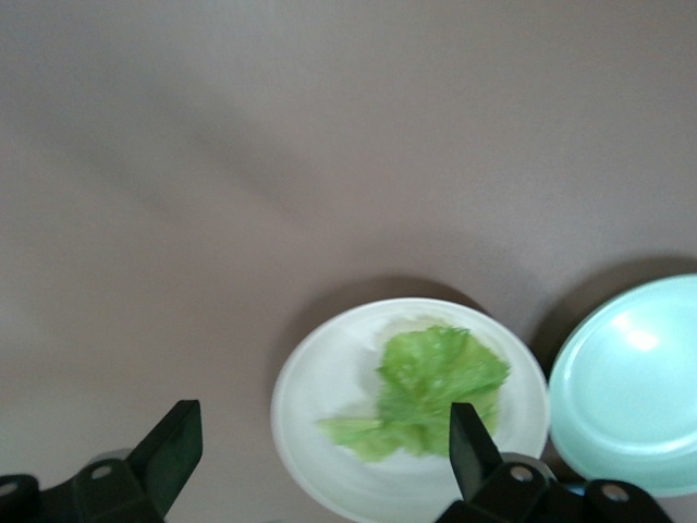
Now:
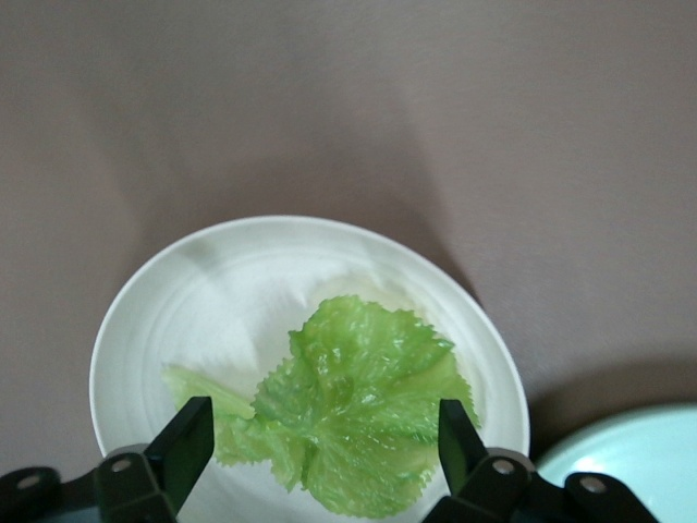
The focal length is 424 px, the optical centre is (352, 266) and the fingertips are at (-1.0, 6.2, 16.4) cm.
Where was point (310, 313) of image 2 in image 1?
[380, 352]
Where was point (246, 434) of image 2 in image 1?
[381, 437]
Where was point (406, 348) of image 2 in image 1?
[443, 345]
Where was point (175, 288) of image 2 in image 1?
[301, 379]
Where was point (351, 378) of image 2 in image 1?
[422, 377]
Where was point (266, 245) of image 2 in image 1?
[340, 331]
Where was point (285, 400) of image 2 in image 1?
[392, 407]
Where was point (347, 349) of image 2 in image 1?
[411, 362]
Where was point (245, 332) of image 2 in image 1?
[350, 381]
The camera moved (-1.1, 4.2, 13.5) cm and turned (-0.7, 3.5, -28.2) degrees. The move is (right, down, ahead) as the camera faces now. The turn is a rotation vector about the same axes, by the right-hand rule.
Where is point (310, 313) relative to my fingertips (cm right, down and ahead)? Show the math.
In image 1: (380, 352)
Lens distortion: small, but the point shifts too little to triangulate reliably
Estimated depth ≈ 21.7 cm
Right of the camera = (x - centre x) · depth / focal length = (310 - 352) · 21.7 / 424 = -2.1 cm
Down from the camera = (y - centre y) · depth / focal length = (313 - 266) · 21.7 / 424 = 2.4 cm
From the fingertips = (right, down, depth) - fingertips = (-2.1, 2.4, 21.7) - (-1.0, 6.2, 16.4) = (-1.1, -3.8, 5.3) cm
Would the fingertips close on that exact spot? no
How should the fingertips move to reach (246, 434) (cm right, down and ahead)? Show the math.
In image 1: (381, 437)
Lens distortion: small
With the camera's turn undone = (381, 437) rotated by (0.7, -3.5, 28.2) degrees = (273, 419)
Disparity in x = 273 - 246 = 27 px
Pixels from centre = 273 - 352 = -79 px
Depth = (focal length · move right - pixels from centre · move ahead) / disparity = (424 · (-1.1) - (-79) · 13.5) / 27 = (-466.4 - (-1066.5)) / 27 = 600.1 / 27 = 22.2 cm
Right of the camera = (x - centre x) · depth / focal length = (246 - 352) · 22.2 / 424 = -5.5 cm
Down from the camera = (y - centre y) · depth / focal length = (434 - 266) · 22.2 / 424 = 8.8 cm
From the fingertips = (right, down, depth) - fingertips = (-5.5, 8.8, 22.2) - (-1.0, 6.2, 16.4) = (-4.5, 2.6, 5.8) cm
Would the fingertips close on that exact spot? no
